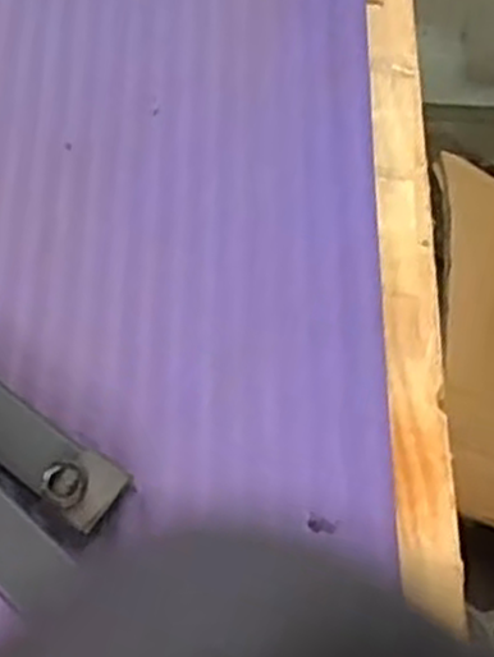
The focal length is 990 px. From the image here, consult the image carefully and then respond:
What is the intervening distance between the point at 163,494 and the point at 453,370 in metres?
0.423

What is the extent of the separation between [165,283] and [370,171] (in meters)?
0.080

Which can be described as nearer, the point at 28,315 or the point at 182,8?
the point at 28,315

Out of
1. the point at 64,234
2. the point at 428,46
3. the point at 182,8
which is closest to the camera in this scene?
the point at 64,234

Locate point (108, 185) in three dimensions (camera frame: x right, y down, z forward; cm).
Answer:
(-4.8, -4.9, 34.1)

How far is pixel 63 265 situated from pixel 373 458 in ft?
0.388

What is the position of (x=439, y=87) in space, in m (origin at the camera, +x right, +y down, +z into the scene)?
(0.182, -0.230, 0.969)

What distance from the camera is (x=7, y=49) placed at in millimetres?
360

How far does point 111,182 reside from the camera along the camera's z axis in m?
0.341

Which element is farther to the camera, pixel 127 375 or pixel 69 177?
pixel 69 177

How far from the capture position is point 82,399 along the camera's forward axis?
30.4 centimetres

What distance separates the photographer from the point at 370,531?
28.2 cm

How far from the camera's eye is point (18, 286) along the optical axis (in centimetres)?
32.2

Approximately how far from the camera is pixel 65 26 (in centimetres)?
36.4

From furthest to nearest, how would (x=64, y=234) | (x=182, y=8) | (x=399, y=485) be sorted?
(x=182, y=8) → (x=64, y=234) → (x=399, y=485)

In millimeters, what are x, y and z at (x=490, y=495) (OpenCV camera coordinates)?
(159, 110, 668)

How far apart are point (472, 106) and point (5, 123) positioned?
0.731 metres

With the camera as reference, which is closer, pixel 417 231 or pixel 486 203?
pixel 417 231

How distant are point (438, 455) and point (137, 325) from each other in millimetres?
101

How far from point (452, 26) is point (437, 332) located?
2.137 feet

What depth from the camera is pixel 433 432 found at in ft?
0.997

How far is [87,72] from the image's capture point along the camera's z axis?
0.358 m

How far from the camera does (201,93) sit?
1.163 ft
